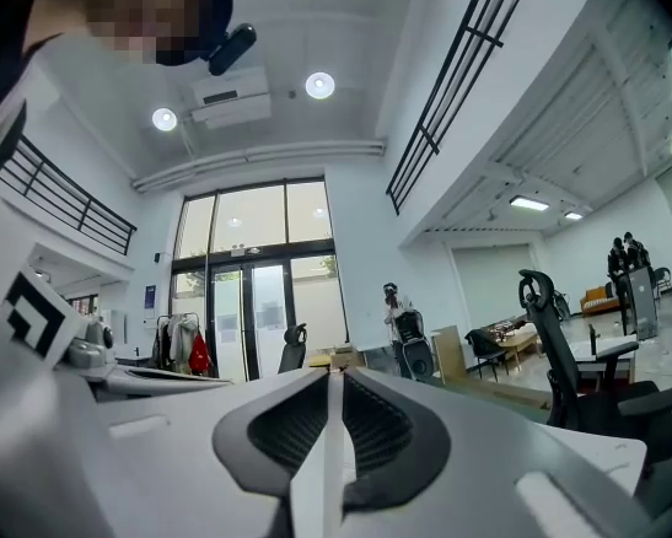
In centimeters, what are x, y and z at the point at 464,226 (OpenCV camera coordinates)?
(264.3, -89.1, 332.9)

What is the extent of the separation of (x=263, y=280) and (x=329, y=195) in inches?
85.59

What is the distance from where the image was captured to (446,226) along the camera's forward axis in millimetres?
3292

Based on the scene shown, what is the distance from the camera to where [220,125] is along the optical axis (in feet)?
9.523

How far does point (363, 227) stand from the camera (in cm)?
349.6

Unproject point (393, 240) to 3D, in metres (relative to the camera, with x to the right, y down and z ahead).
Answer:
(1.091, -0.551, 3.410)

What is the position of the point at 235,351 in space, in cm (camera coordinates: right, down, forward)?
(-179.4, 146.2, 287.7)

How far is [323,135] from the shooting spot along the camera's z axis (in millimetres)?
4011

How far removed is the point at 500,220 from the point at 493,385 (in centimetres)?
323.2

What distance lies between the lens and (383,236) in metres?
3.434

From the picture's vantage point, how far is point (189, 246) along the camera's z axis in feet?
11.304

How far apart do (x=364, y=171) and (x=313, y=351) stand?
390.8cm

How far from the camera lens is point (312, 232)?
12.065ft

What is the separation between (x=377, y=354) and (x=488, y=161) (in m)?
2.856

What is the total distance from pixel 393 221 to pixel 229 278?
3.398 m

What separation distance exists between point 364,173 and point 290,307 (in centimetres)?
326.5

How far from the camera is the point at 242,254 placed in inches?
131.93

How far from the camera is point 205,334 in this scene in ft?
9.398
